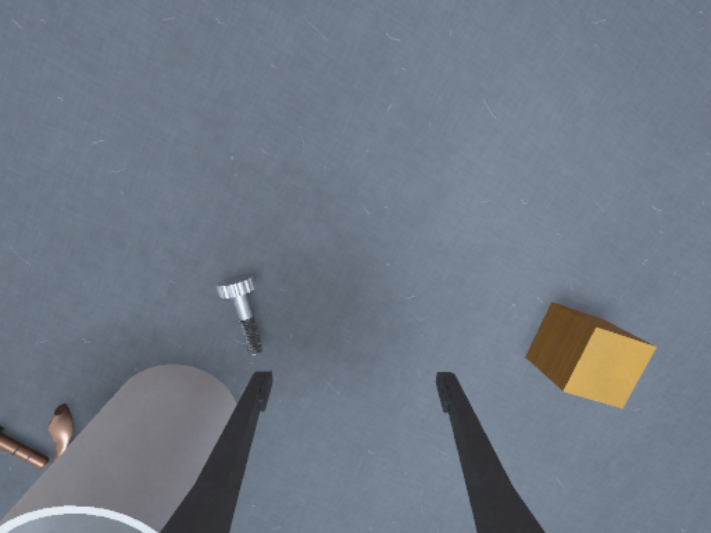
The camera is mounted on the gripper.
Input: Distance of the block at x=589, y=356 from the lens, in centimetres?
Output: 19.8 cm
Input: dist the mug at x=131, y=458 to the bolt at x=239, y=294, in centimetres?
Output: 8.0 cm
Input: How far from the camera would you say the bolt at x=239, y=294 is, in centimetres?
Output: 19.3 cm
Input: Which is farther away in this picture, the mug at x=131, y=458 or point x=260, y=276?
Output: Point x=260, y=276
Input: Is point x=4, y=146 in excess of 40 cm from the lens? Answer yes or no.
Output: No
